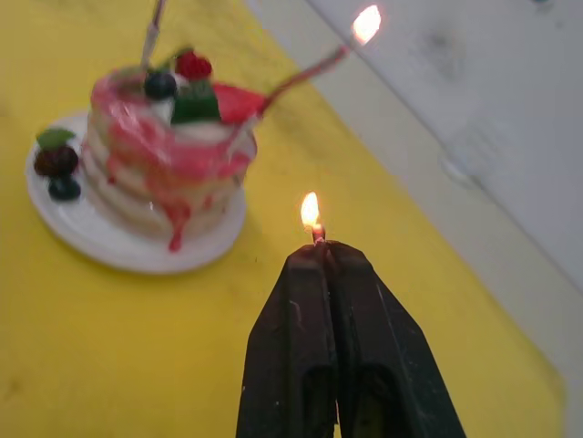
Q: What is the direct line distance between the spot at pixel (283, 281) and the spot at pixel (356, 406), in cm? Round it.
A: approximately 3 centimeters
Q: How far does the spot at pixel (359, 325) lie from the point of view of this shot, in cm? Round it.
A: approximately 6 centimeters
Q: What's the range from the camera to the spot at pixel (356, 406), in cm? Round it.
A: approximately 6 centimeters
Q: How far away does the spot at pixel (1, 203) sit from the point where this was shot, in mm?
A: approximately 169 millimeters
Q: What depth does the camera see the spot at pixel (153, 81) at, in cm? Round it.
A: approximately 16 centimeters
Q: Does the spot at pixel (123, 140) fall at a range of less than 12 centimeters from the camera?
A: no
